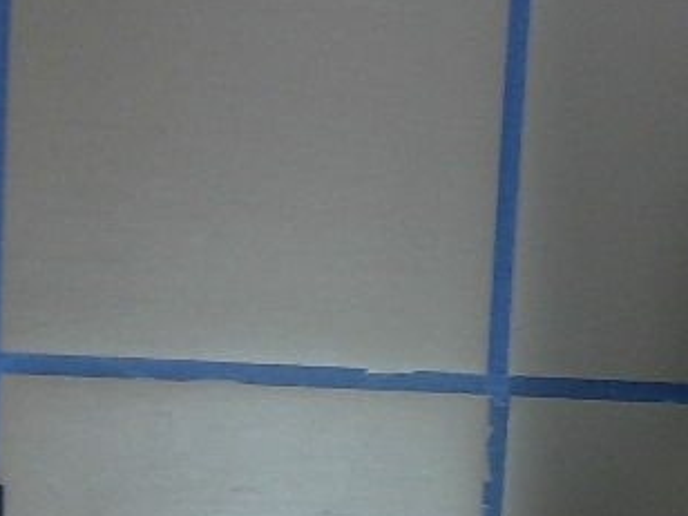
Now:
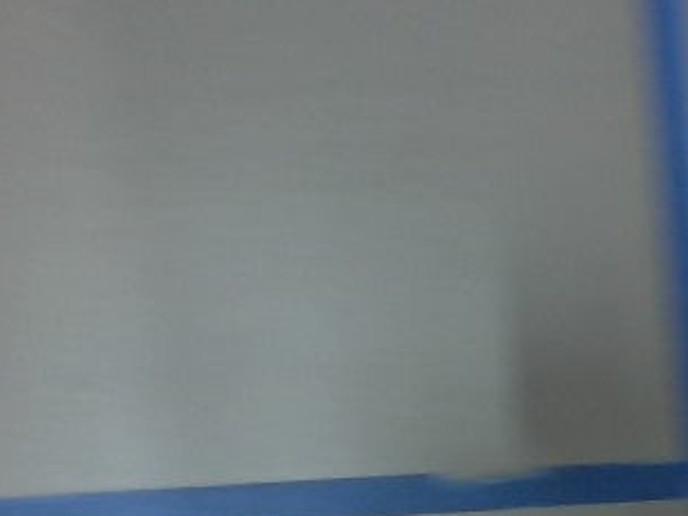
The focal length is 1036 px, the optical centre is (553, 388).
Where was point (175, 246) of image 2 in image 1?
[207, 241]
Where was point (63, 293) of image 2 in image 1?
[149, 257]
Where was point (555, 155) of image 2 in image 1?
[395, 220]
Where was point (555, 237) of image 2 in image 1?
[391, 259]
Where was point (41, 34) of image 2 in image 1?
[162, 136]
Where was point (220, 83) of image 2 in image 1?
[242, 168]
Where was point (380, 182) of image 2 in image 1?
[311, 222]
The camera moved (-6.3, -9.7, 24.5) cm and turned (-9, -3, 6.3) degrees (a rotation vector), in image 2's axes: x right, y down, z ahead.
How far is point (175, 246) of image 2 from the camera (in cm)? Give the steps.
Same point in image 1: (207, 241)
Lens distortion: small
Without the rotation = (207, 241) rotated by (9, 3, -6.3) degrees = (233, 111)
Parallax in y = 111 - 246 = -135 px
Pixels from centre = 111 - 388 = -277 px
Depth = (focal length * move down - pixels from centre * move ahead) / parallax = (1036 * (-9.7) - (-277) * 24.5) / (-135) = (-10049.2 - (-6786.5)) / (-135) = -3262.7 / (-135) = 24.2 cm
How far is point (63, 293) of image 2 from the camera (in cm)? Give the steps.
Same point in image 1: (149, 257)
Lens distortion: small
Without the rotation = (149, 257) rotated by (9, 3, -6.3) degrees = (179, 135)
Parallax in y = 135 - 293 = -158 px
Pixels from centre = 135 - 388 = -253 px
Depth = (focal length * move down - pixels from centre * move ahead) / parallax = (1036 * (-9.7) - (-253) * 24.5) / (-158) = (-10049.2 - (-6198.5)) / (-158) = -3850.7 / (-158) = 24.4 cm
